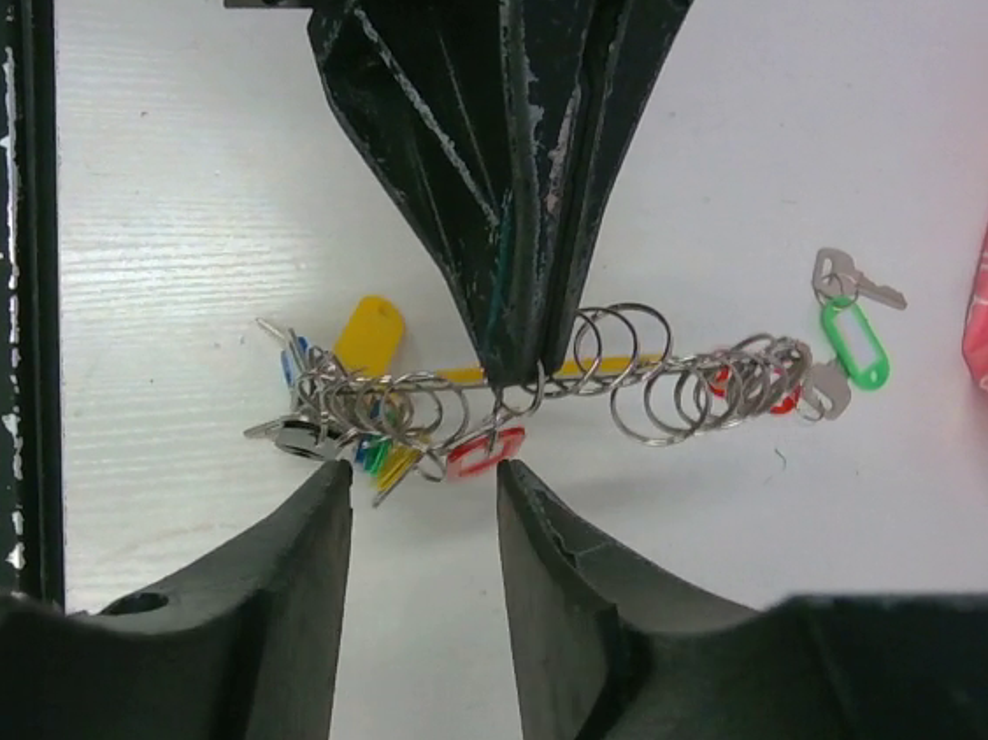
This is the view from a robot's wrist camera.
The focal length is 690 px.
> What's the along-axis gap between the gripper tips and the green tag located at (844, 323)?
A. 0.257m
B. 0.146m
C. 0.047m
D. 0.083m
B. 0.146m
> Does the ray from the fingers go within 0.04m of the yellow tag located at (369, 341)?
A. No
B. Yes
A. No
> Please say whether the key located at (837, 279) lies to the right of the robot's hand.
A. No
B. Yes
B. Yes
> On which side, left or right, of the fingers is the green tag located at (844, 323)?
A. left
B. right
B. right
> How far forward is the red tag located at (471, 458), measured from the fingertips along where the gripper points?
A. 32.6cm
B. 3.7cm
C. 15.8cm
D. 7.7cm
D. 7.7cm
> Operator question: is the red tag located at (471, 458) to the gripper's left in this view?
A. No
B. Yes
A. No
